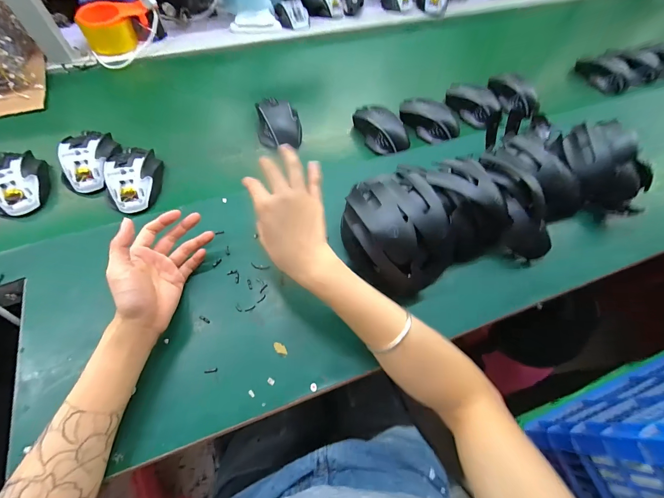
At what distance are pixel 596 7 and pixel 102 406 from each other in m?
1.988

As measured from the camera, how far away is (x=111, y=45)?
603 millimetres

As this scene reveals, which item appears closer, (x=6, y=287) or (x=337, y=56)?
(x=6, y=287)

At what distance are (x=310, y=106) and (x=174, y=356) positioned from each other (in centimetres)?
54.7

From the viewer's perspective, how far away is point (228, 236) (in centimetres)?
41.9

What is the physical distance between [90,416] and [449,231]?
0.413 meters

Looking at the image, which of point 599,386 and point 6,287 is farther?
point 599,386

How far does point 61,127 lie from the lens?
1.761 feet

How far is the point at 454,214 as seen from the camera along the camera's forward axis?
387 mm

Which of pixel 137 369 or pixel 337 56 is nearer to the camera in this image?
pixel 137 369

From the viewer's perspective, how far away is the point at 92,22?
57.2 cm

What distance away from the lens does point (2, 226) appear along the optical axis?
0.412 metres

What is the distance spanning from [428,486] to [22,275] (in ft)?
1.994

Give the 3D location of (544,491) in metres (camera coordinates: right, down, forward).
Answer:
(0.160, 0.183, 0.227)

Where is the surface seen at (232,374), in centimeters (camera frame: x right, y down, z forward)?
(-11.2, 14.0, 33.7)

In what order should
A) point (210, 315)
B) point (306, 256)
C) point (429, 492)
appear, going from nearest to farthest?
point (306, 256), point (210, 315), point (429, 492)

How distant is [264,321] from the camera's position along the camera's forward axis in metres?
0.367

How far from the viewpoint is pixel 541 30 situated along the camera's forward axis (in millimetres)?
1016

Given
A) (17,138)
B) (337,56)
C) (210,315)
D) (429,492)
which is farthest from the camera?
(337,56)

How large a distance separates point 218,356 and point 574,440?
59.6cm

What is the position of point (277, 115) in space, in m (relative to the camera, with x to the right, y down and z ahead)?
(-0.091, -0.225, 0.508)

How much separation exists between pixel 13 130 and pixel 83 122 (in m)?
0.101

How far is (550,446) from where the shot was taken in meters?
0.571
